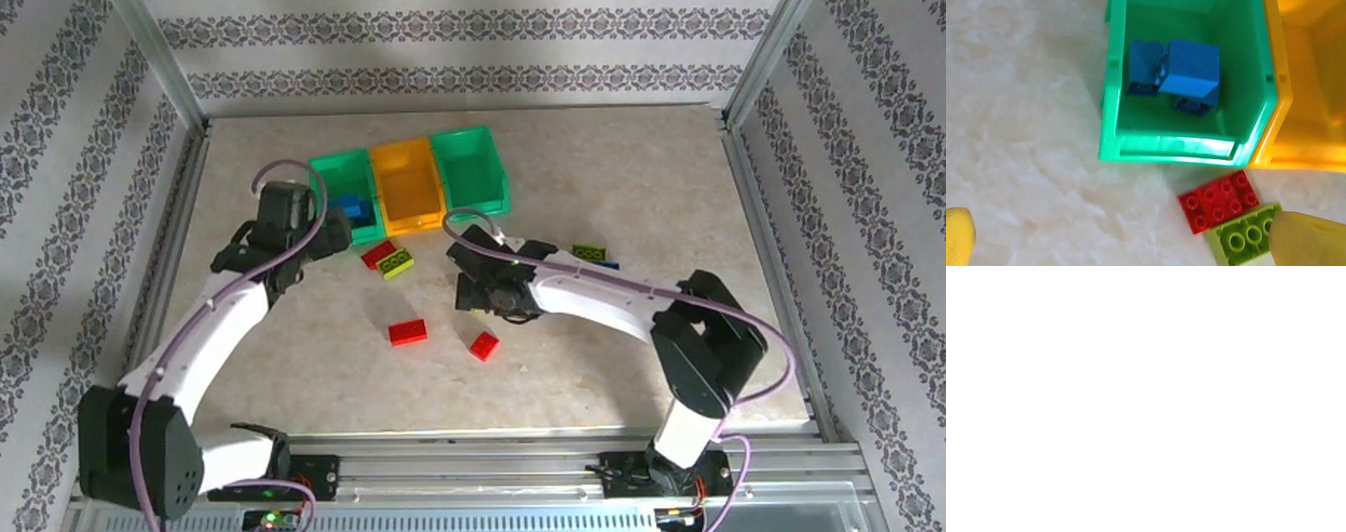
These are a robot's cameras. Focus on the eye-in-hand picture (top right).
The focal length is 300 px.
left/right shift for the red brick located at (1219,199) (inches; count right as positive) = 3.1
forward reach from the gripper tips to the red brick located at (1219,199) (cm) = 11.8
